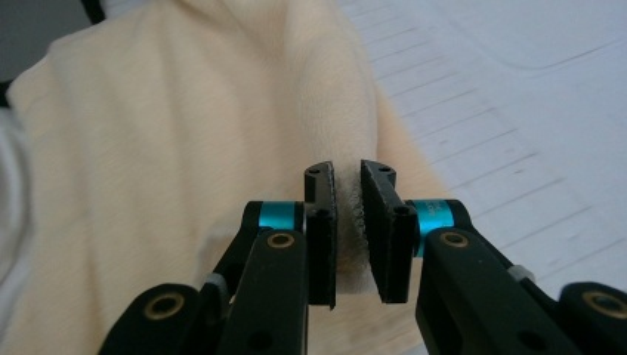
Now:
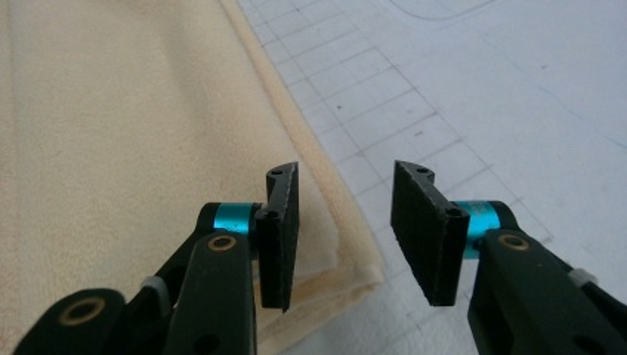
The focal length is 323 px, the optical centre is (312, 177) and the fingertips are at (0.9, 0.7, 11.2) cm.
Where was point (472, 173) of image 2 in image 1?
[573, 211]
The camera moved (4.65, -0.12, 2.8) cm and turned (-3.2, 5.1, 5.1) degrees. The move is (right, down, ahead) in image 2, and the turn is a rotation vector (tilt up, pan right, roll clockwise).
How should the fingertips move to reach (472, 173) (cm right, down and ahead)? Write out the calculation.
Same point in image 1: (573, 211)
Lens distortion: small
With the camera's turn undone = (573, 211) rotated by (3.2, -5.1, -5.1) degrees = (529, 171)
Shift in x = 529 - 472 = 57 px
Pixels from centre = 529 - 312 = 217 px
Depth = (focal length × move right - pixels from centre × move ahead) / shift = (323 × 4.65 - 217 × 2.8) / 57 = (1501.95 - 607.6) / 57 = 894.35 / 57 = 15.7 cm
Right of the camera = (x - centre x) × depth / focal length = (472 - 312) × 15.7 / 323 = 7.8 cm
Down from the camera = (y - centre y) × depth / focal length = (173 - 177) × 15.7 / 323 = -0.2 cm
Offset = (right, down, depth) - fingertips = (7.8, -0.2, 15.7) - (0.9, 0.7, 11.2) = (6.9, -0.9, 4.5) cm
Between the fingers? no
